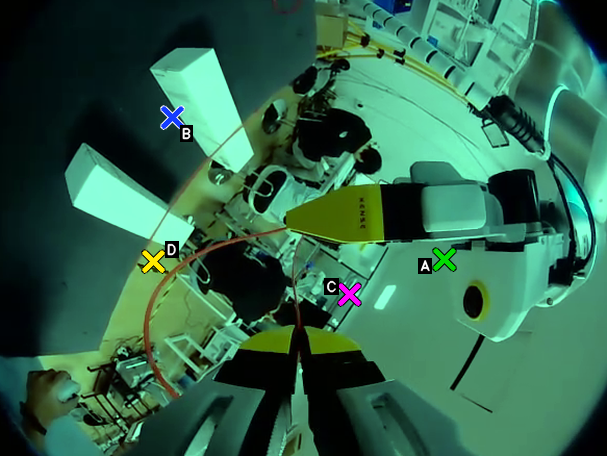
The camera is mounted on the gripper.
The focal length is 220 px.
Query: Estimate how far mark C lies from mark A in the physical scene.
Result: Approximately 3.53 meters.
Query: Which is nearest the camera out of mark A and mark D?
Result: That's mark D.
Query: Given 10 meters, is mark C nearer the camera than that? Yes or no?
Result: yes
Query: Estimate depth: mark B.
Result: Around 0.33 meters.
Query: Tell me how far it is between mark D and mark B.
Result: Straight line: 1.62 meters.
